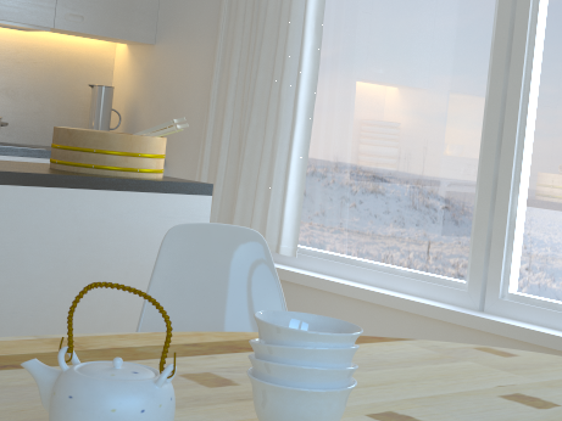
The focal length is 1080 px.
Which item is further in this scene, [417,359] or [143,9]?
[143,9]

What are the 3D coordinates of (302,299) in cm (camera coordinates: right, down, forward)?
(10, 39, 480)

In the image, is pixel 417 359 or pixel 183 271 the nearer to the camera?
pixel 417 359

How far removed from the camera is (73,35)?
5748 millimetres

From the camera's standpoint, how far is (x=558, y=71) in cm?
391

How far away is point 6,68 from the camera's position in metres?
5.66

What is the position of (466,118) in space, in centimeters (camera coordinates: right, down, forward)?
(74, -37, 424)

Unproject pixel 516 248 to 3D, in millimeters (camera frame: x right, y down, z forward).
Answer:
(886, 144, 4038)

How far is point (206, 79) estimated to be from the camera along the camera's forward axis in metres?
5.40

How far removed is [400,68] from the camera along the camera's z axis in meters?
4.52

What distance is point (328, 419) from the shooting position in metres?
1.44

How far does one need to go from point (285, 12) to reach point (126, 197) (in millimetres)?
1722

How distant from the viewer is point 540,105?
13.0 ft

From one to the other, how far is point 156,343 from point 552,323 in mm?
2212

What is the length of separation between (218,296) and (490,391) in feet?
3.11

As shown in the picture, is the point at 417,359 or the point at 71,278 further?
the point at 71,278

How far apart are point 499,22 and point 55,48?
2691 mm

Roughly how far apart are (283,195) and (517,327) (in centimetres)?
137

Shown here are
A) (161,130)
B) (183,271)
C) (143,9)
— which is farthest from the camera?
(143,9)

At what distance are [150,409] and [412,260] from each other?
3253 millimetres

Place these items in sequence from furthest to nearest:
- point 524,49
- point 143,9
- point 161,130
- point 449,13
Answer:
point 143,9
point 449,13
point 524,49
point 161,130

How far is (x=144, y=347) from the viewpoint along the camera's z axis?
1.98 meters

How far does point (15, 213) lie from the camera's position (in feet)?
10.4
